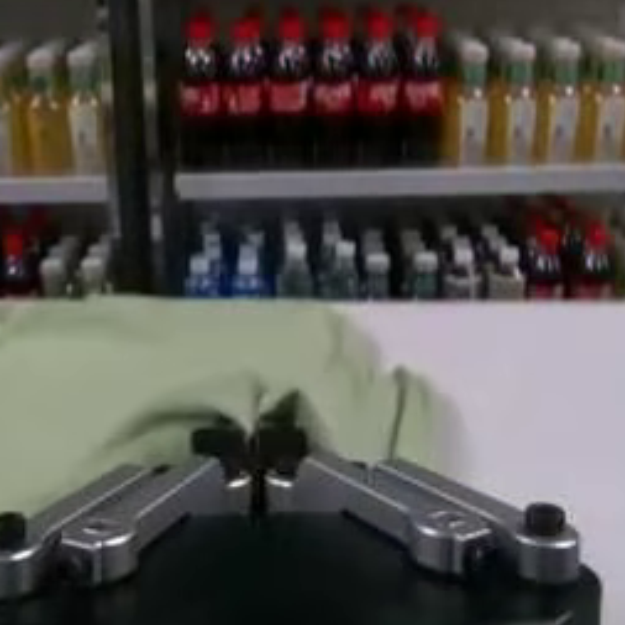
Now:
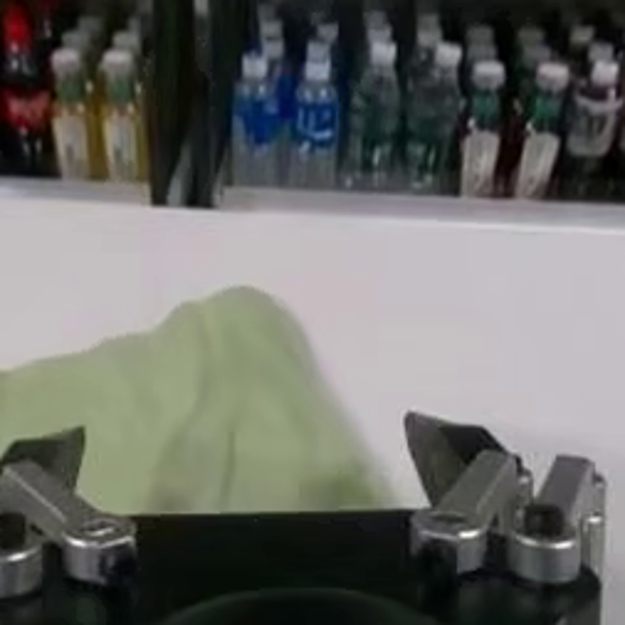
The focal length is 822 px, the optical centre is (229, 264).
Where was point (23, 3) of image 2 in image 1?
[17, 227]
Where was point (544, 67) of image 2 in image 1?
[419, 256]
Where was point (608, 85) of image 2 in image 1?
[467, 265]
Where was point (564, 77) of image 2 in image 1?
[435, 262]
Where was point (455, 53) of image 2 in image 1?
[351, 247]
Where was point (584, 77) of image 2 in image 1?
[449, 261]
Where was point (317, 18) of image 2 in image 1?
[247, 229]
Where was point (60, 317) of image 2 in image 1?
[78, 347]
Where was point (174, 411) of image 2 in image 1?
[139, 375]
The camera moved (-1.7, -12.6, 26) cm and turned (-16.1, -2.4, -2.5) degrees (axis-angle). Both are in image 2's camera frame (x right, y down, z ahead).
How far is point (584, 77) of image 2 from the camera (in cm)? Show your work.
Same point in image 1: (449, 261)
Lens distortion: small
With the camera's turn undone = (449, 261) rotated by (16.1, 2.4, 2.5) degrees = (501, 33)
Shift in x = 501 - 584 = -83 px
Pixels from centre = 501 - 229 = 272 px
Depth = (focal length × move right - pixels from centre × move ahead) / shift = (822 × (-1.7) - 272 × 26) / (-83) = (-1397.4 - 7072) / (-83) = -8469.4 / (-83) = 102.0 cm
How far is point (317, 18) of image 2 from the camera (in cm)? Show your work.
Same point in image 1: (247, 229)
Lens distortion: small
With the camera's turn undone = (247, 229) rotated by (16.1, 2.4, 2.5) degrees = (290, -10)
Shift in y = -10 - 18 = -28 px
Pixels from centre = -10 - 264 = -274 px
Depth = (focal length × move down - pixels from centre × move ahead) / shift = (822 × (-12.6) - (-274) × 26) / (-28) = (-10357.2 - (-7124)) / (-28) = -3233.2 / (-28) = 115.5 cm
